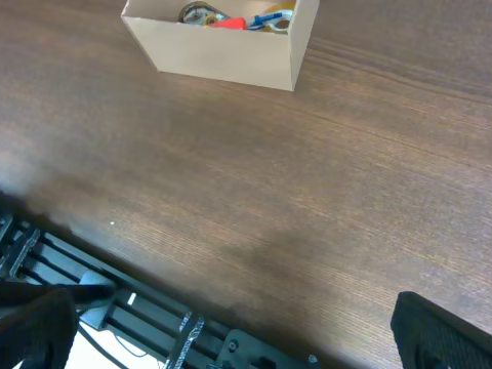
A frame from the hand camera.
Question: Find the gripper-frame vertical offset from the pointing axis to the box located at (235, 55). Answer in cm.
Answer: 5 centimeters up

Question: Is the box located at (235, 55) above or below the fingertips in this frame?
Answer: above

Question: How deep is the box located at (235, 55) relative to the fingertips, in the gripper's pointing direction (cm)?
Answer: 32 centimeters

